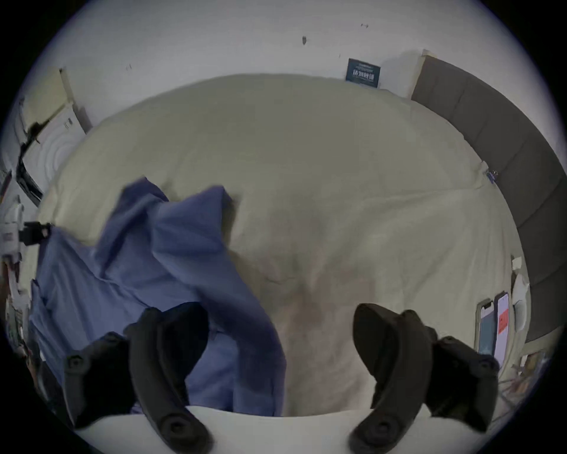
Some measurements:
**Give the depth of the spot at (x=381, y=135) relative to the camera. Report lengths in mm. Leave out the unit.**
170

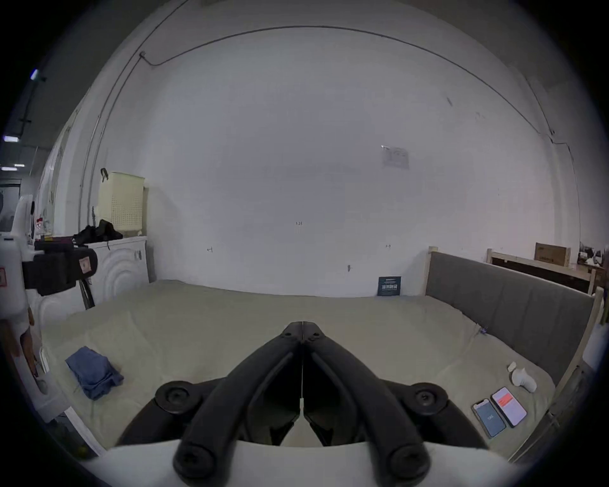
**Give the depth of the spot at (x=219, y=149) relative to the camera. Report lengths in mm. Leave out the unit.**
1122

